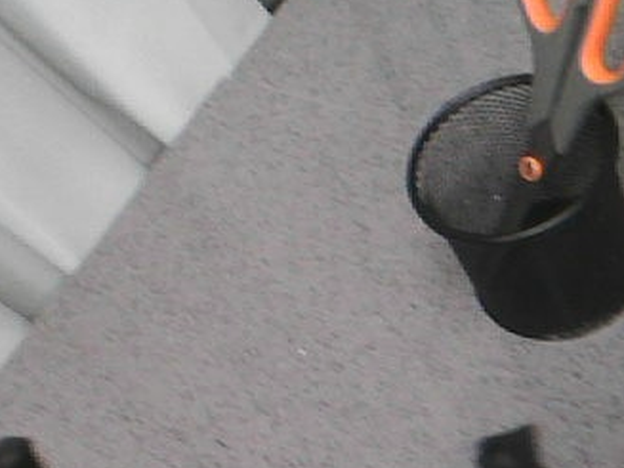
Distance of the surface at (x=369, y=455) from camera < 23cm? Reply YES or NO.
NO
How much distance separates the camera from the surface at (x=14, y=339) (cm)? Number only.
59.3
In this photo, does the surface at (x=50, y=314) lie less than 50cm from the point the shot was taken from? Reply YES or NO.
NO
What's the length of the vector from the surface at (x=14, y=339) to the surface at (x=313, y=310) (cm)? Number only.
20.7
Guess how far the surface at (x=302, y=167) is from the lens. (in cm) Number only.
58.4
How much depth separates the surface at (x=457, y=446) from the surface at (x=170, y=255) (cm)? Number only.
14.5
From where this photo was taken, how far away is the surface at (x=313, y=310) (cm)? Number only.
52.0
